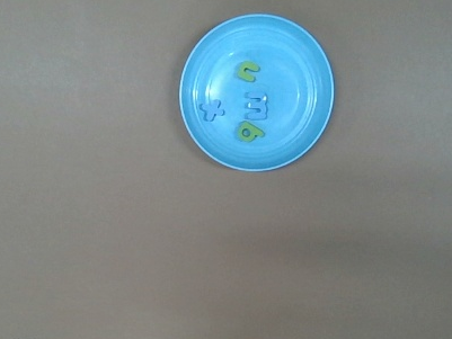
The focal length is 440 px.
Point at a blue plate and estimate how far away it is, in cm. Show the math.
Location: (256, 79)
Edge pixels: (256, 15), (256, 170)
Size in pixels = 170 - 15 = 155 px
Physical size ≈ 19.9 cm
Distance = focal length * physical size / size in pixels = 440 * 19.9 / 155 = 56.5 cm
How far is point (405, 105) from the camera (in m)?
0.586
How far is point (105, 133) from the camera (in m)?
0.608
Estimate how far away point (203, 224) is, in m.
0.627
